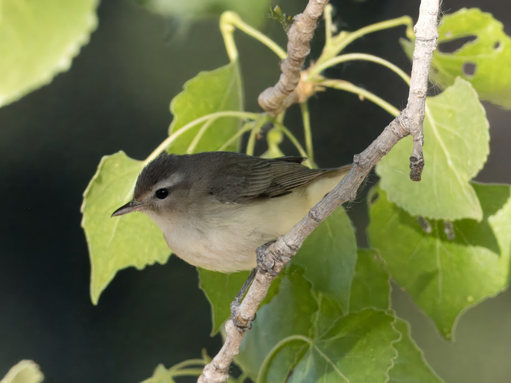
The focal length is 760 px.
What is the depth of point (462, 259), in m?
0.31
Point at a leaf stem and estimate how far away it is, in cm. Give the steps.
Location: (196, 123)
Opposite edges: (143, 161), (259, 113)
Apparent size = sqrt((259 - 143)**2 + (161 - 113)**2) = 126 px
Physical size ~ 4.9 cm
Depth = focal length * physical size / apparent size = 760 * 4.9 / 126 = 29.6 cm
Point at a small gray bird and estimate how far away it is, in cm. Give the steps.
Location: (226, 202)
Opposite edges: (112, 215), (349, 170)
Apparent size = sqrt((349 - 112)**2 + (215 - 170)**2) = 241 px
Physical size ~ 9.2 cm
Depth = focal length * physical size / apparent size = 760 * 9.2 / 241 = 29.0 cm
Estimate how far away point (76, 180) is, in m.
0.34
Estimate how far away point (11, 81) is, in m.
0.22
